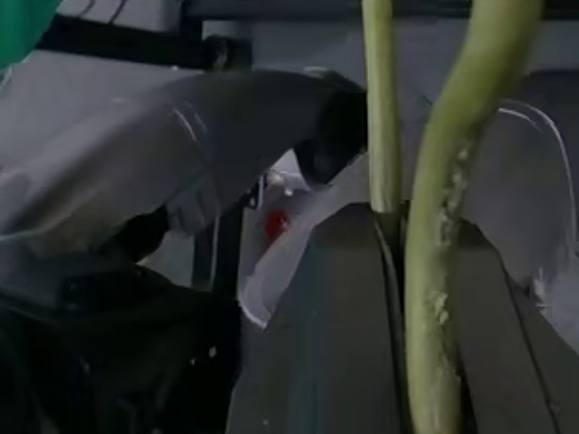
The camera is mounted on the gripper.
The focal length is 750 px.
[request] How much distance separates the camera from the spot at pixel (179, 29) in centimeters? Roughly is fine. Digits only.
[reply] 108
[request] Range to the spot at pixel (511, 288) in centimeters? Roughly is fine. Digits only.
[reply] 7
[request] what depth is the spot at pixel (404, 404) at
[centimeters] Roughly is fine. Digits only.
[reply] 6
[request] i need the depth for the spot at pixel (162, 147)
[centimeters] Roughly is fine. Digits only.
[reply] 49
[request] what is distance of the spot at pixel (254, 393) to the camera
[centimeters] Roughly is fine. Digits only.
[reply] 7
[request] Estimate the camera's range to the spot at pixel (536, 383). [centimeters] Roughly is fine. Digits only.
[reply] 7
[request] How far is the spot at pixel (433, 208) from where the picture was taken in centimeters? Roughly is fine. Digits only.
[reply] 7
[request] Q: distance between the spot at pixel (162, 147) and the spot at pixel (536, 383) in centimeters? Roughly is fine. Digits only.
[reply] 44
